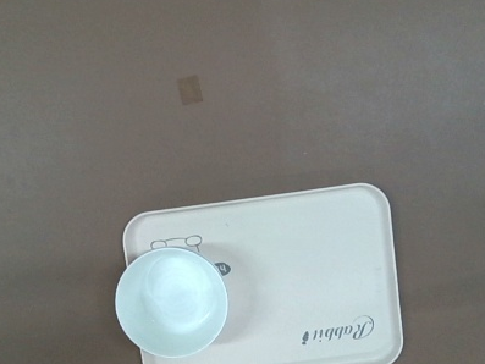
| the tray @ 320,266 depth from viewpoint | 55 cm. |
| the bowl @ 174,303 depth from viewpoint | 54 cm. |
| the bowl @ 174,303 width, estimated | 12 cm. |
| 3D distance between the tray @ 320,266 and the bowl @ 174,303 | 17 cm. |
